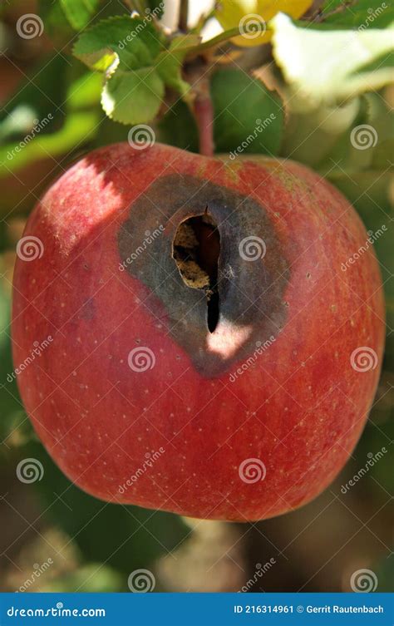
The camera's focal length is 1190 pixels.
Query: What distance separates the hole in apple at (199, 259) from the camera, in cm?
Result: approx. 23.7 centimeters
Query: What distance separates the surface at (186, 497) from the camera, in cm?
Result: approx. 23.5 centimeters
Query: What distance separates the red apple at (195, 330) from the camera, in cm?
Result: approx. 22.5 centimeters
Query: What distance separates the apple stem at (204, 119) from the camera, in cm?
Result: approx. 25.5 centimeters
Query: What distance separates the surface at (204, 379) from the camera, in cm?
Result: approx. 22.5 centimeters
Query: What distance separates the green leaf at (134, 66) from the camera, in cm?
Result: approx. 23.5 centimeters
